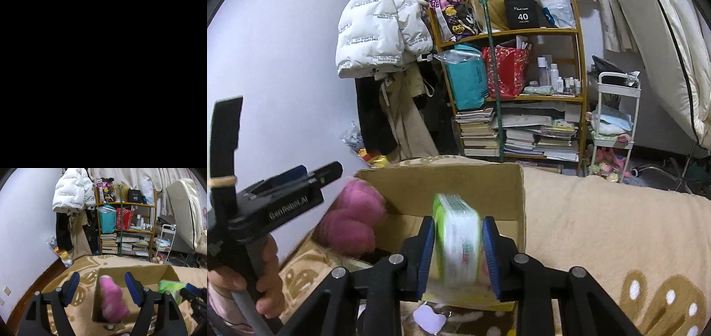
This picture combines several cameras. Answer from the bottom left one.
the open cardboard box at x=137, y=271 depth value: 22.2 cm
pixel x=165, y=241 depth value: 72.3 cm
the beige patterned blanket at x=82, y=266 depth value: 42.9 cm
pixel x=85, y=277 depth value: 34.8 cm
